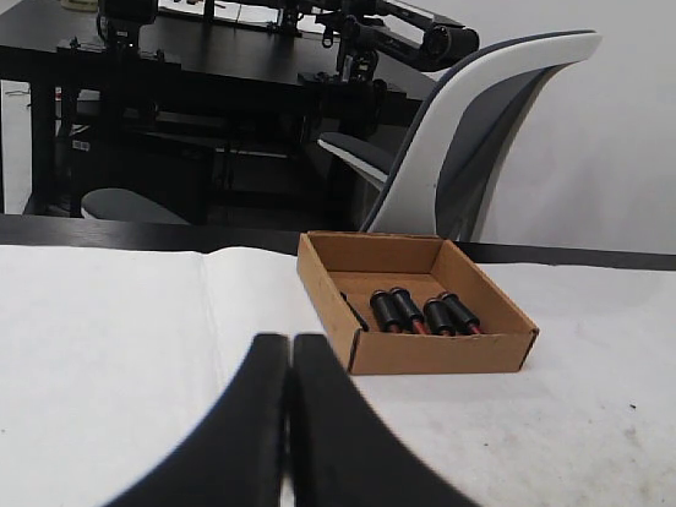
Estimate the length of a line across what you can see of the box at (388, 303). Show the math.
Physical span ≈ 16.6 cm
Opposite edges: (314, 303), (514, 303)
Span in the image = 514 − 314 = 200 px
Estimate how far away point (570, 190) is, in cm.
120.4
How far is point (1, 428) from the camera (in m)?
0.34
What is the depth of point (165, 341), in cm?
44.3
